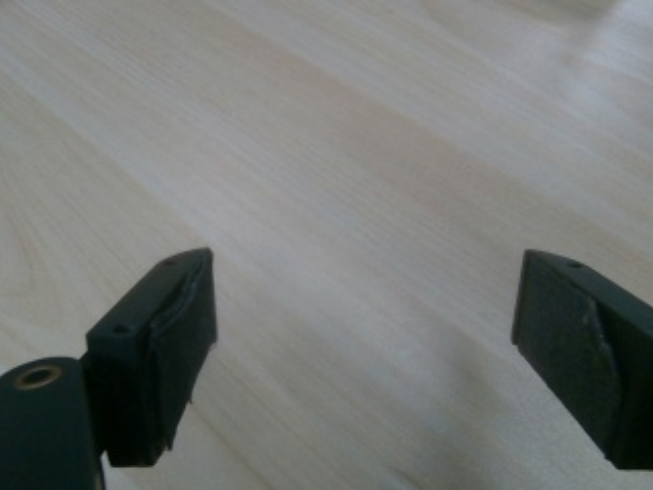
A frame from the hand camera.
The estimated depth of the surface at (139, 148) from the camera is 158 mm.
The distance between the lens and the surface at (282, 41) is 181 mm.
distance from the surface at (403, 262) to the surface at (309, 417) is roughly 52 mm
